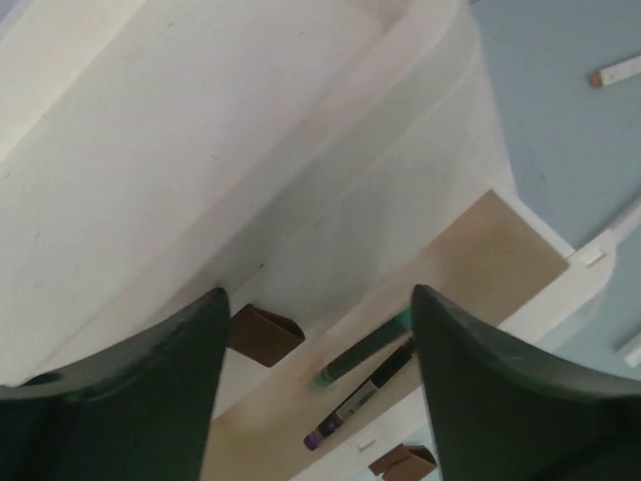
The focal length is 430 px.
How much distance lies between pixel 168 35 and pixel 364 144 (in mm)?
136

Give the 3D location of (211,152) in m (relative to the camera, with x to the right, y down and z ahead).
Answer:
(-0.042, -0.034, 0.165)

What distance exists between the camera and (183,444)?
4.04 inches

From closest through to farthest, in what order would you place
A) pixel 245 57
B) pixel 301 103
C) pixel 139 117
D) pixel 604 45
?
pixel 301 103
pixel 245 57
pixel 139 117
pixel 604 45

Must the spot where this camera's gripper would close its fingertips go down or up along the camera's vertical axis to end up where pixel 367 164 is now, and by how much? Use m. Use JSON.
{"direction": "up", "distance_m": 0.043}

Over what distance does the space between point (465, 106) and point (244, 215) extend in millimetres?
84

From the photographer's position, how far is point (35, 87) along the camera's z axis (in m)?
0.243

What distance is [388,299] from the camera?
270 mm

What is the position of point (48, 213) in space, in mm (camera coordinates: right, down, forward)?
(-135, -13, 212)

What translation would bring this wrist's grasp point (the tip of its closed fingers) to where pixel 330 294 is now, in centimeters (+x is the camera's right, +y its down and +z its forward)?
(0.6, 0.4, 3.5)

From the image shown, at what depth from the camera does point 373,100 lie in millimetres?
125

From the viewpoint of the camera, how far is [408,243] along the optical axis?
190mm

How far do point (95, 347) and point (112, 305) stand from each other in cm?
1.5

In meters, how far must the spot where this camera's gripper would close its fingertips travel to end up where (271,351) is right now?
0.045

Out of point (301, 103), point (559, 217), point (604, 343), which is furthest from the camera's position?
point (559, 217)

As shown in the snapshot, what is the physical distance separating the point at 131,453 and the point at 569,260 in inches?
6.65

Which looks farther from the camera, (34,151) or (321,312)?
(34,151)

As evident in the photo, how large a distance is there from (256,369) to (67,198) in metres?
0.123

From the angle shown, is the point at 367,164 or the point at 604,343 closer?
the point at 367,164

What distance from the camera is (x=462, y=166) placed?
6.78 inches

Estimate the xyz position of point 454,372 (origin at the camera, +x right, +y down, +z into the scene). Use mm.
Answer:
(31, 30, 99)

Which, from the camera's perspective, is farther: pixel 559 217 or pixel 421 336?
pixel 559 217

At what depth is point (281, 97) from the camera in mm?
156

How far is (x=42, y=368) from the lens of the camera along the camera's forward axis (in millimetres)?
172

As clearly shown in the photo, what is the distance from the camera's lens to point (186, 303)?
0.144m

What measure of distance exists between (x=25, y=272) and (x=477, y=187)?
0.215m

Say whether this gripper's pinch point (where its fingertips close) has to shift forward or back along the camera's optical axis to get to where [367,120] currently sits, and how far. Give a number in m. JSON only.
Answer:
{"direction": "back", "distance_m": 0.022}
